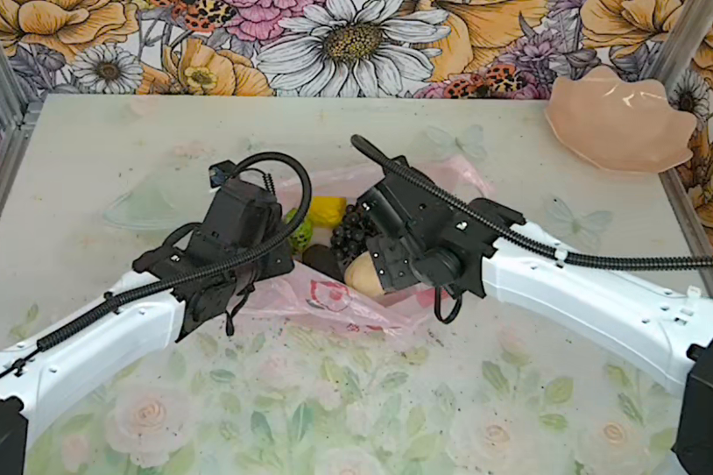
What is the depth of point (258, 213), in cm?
67.4
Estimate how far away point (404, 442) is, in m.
0.855
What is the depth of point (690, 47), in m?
1.148
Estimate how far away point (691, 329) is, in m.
0.476
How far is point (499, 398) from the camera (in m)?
0.895
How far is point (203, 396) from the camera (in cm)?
89.2
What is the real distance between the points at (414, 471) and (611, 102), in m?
0.753
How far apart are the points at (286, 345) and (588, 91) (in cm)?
72.4
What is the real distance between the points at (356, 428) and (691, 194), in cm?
73.2
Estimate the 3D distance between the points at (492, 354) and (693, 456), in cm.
44.7
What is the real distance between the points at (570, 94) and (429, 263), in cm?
73.3
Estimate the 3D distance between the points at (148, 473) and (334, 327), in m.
0.294
